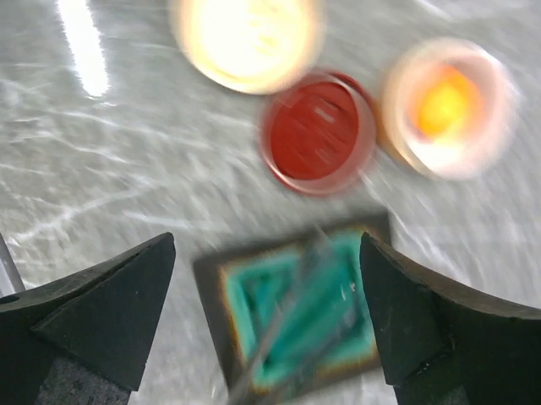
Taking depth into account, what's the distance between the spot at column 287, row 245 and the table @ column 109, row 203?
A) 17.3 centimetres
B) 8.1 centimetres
A)
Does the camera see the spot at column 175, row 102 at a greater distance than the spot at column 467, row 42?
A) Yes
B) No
B)
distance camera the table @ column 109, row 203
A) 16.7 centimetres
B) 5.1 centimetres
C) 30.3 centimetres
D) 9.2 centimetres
C)
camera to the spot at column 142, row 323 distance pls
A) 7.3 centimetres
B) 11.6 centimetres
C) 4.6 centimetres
B)
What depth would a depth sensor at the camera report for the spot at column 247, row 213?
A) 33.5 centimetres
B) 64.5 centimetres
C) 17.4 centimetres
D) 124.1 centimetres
A)
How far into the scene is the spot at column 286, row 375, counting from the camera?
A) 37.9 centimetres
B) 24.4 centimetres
A)
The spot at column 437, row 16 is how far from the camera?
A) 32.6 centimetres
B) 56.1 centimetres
A)
